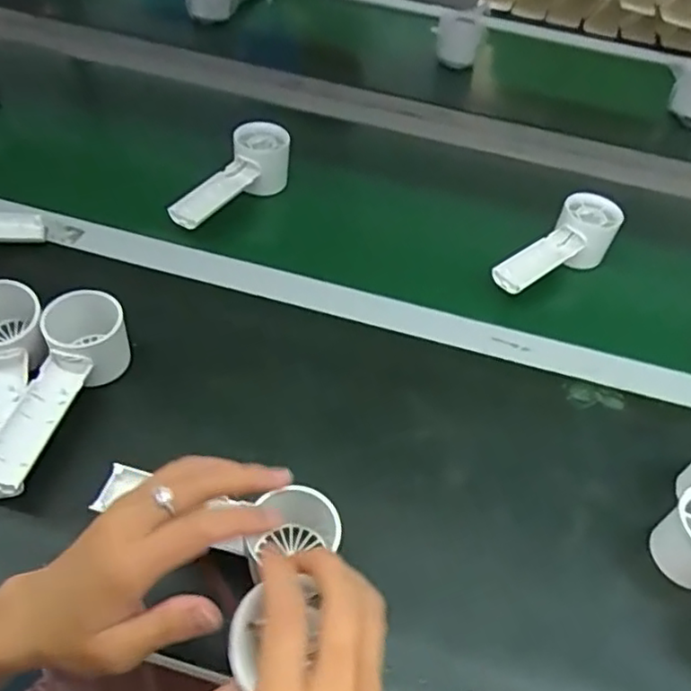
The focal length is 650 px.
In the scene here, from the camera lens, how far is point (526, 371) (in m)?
0.555

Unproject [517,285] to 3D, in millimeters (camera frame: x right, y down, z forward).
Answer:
(157, -55, 592)

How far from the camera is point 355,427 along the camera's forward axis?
499 millimetres

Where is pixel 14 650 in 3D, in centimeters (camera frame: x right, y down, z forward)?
(-15.5, 14.3, 30.3)

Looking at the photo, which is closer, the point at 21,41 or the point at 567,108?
the point at 21,41

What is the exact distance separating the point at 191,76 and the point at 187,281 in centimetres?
37.1

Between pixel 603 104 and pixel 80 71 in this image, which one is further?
pixel 603 104

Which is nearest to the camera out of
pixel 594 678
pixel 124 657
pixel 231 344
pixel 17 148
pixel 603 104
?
pixel 124 657

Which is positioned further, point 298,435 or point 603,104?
point 603,104

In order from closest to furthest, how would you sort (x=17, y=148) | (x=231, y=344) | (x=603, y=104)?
(x=231, y=344) → (x=17, y=148) → (x=603, y=104)

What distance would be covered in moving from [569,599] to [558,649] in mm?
34

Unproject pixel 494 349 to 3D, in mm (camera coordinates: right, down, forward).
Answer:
(132, 4, 572)

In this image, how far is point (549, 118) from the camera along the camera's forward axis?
109.0 cm

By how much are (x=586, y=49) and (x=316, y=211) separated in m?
0.656

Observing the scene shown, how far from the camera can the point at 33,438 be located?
1.429 ft

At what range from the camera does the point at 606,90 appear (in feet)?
3.500

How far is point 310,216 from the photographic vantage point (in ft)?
2.290

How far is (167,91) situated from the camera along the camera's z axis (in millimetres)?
815

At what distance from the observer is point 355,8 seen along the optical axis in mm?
1087

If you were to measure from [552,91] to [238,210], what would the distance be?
66.2cm

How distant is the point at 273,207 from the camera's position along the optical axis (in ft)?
2.285

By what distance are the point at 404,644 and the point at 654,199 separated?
23.74 inches

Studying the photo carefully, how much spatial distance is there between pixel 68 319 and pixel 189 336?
106 mm
